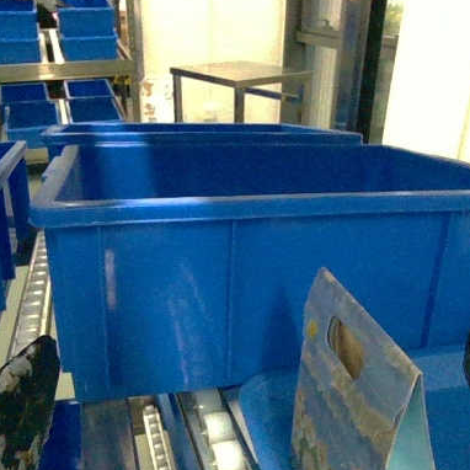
The gift bag at (x=362, y=448): does the gripper go up or down in its camera picture to point straight at it?
[a] up
[b] down
Answer:
[b] down
Quick one: lateral offset from the jaws to the gift bag at (x=362, y=448)?
[a] 60 millimetres left
[b] 60 millimetres right
Answer:
[b] 60 millimetres right
How far should I advance the hand so its fingertips are level with the gift bag at (x=362, y=448)?
[a] 83 millimetres
[b] 47 millimetres
Answer:
[a] 83 millimetres
